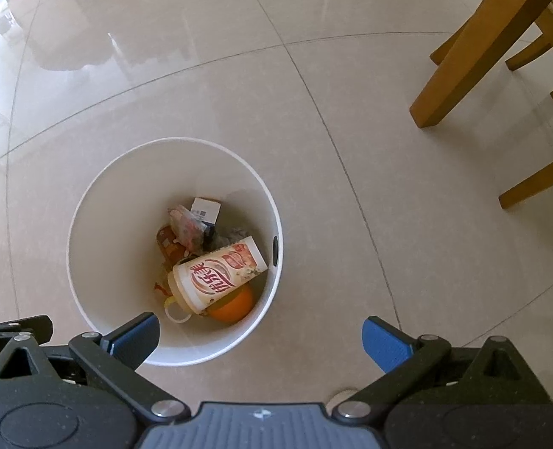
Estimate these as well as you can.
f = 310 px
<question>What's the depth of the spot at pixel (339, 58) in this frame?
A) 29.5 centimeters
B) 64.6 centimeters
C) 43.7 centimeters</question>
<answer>B</answer>
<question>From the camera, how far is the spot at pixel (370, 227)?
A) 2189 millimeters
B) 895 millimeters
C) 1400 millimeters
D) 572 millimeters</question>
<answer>D</answer>
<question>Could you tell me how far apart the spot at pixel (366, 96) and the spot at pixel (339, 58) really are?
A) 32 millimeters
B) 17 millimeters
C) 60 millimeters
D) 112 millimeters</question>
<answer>D</answer>
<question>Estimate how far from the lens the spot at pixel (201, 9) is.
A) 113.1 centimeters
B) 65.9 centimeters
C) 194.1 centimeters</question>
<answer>B</answer>
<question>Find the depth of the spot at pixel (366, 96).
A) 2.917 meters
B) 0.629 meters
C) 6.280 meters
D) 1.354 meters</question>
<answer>B</answer>
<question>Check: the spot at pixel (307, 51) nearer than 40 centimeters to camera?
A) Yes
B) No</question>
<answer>B</answer>
